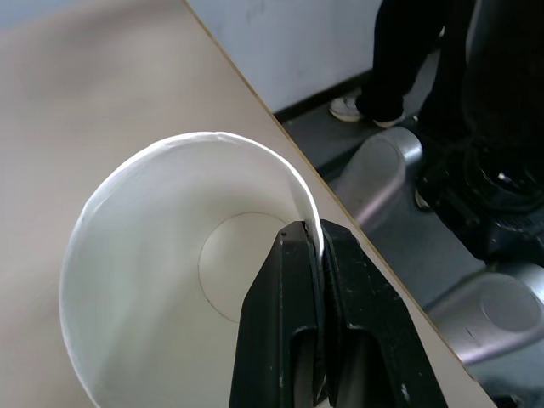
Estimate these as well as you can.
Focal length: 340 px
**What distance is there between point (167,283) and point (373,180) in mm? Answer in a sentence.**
The actual distance between point (167,283) and point (373,180) is close to 405mm.

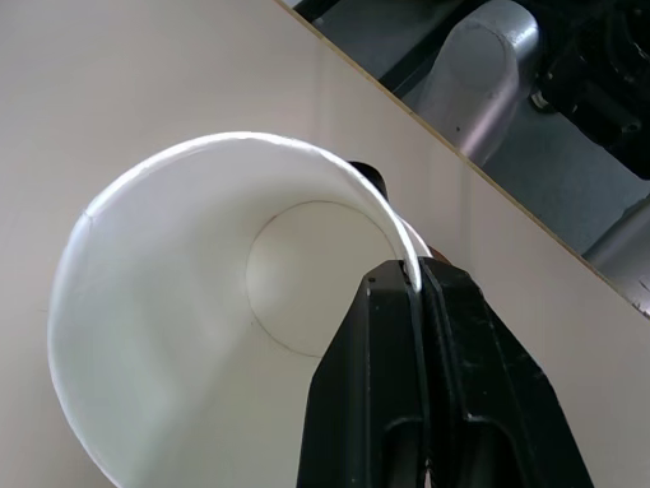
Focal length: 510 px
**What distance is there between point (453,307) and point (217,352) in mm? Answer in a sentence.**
The actual distance between point (453,307) and point (217,352) is close to 88mm.

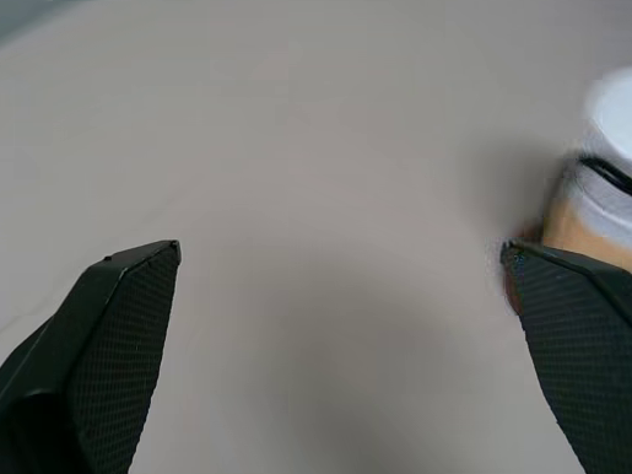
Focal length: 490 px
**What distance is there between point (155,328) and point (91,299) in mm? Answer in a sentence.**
The actual distance between point (155,328) and point (91,299) is close to 19mm.

